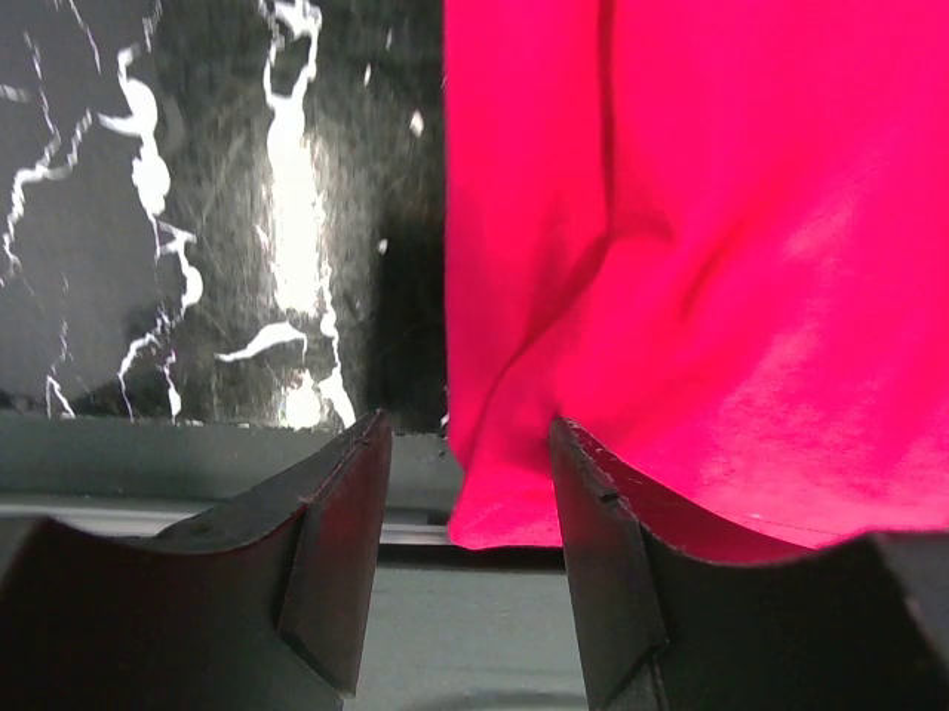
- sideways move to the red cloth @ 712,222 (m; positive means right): +0.057
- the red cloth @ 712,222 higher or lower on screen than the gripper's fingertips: higher
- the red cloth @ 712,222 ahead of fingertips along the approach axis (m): 0.031
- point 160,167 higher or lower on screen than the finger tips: higher
